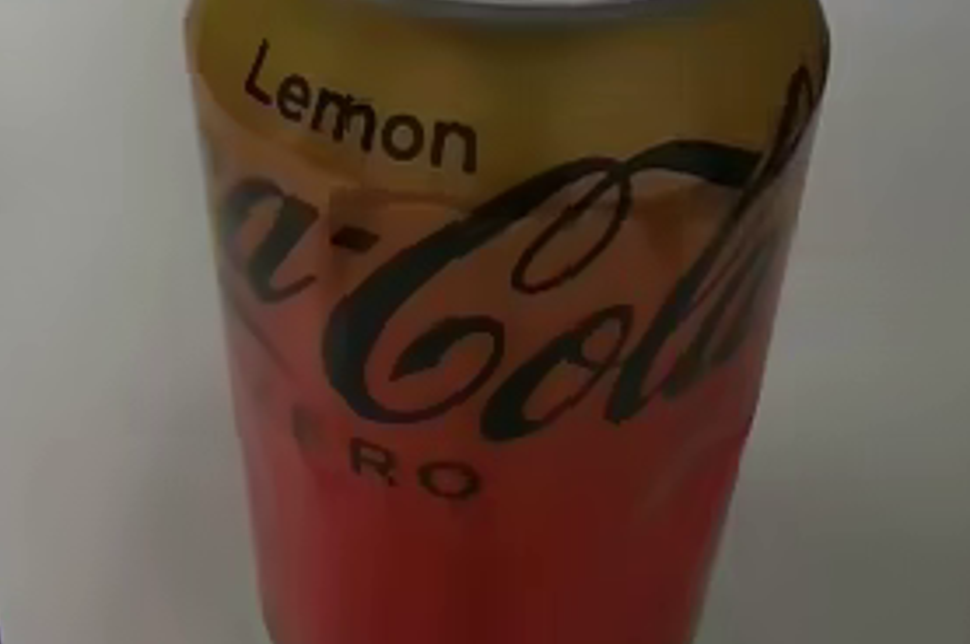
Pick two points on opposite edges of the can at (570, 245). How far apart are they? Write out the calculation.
Real span ≈ 6.0 cm
Edges: (223, 291), (792, 216)
Span in pixels = √((792 - 223)² + (291 - 216)²) = 574 px
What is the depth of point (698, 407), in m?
0.15
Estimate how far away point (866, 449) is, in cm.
23.7
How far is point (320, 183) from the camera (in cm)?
12.4
